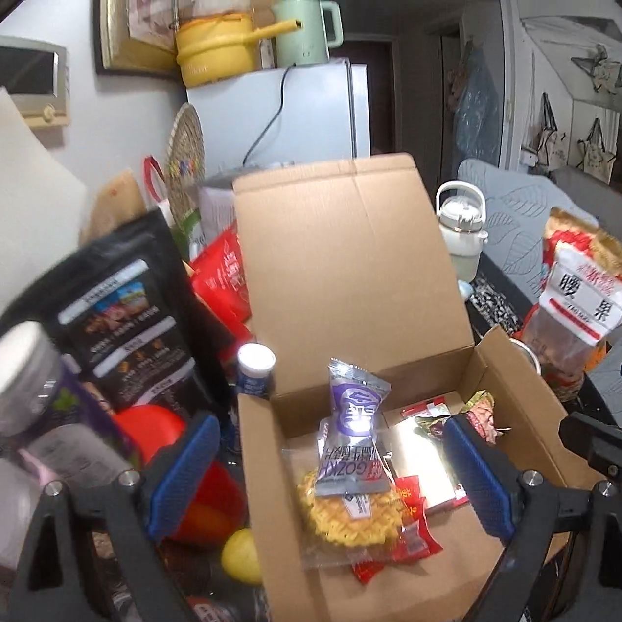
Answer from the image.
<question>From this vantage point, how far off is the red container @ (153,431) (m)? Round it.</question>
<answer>about 0.19 m</answer>
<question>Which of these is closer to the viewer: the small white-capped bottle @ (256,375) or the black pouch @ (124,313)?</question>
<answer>the black pouch</answer>
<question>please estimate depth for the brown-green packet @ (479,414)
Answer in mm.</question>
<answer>about 269 mm</answer>
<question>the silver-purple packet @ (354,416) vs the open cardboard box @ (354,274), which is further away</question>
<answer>the open cardboard box</answer>
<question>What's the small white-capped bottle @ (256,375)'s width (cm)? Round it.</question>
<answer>about 3 cm</answer>
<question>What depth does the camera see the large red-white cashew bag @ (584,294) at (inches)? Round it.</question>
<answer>about 10 in</answer>
